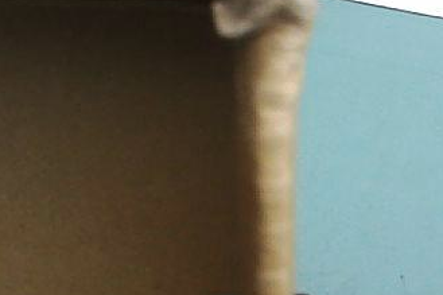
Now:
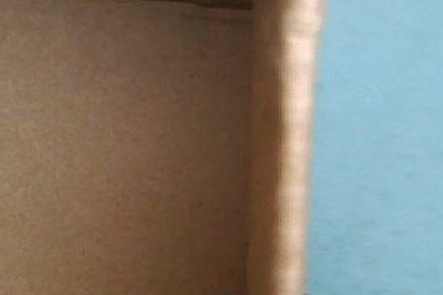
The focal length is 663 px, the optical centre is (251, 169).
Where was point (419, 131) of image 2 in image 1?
out of view
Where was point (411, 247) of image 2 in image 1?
out of view
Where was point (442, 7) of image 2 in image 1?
out of view
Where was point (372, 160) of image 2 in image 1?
out of view
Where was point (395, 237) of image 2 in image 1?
out of view
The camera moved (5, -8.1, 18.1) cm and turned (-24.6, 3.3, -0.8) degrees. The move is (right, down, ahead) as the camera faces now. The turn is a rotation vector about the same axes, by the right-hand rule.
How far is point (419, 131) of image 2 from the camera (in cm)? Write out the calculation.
Same point in image 1: out of view, so can't triangulate
Depth by eye ≈ 24.1 cm
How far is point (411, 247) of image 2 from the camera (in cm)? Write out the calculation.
Same point in image 1: out of view, so can't triangulate
Depth by eye ≈ 23.8 cm
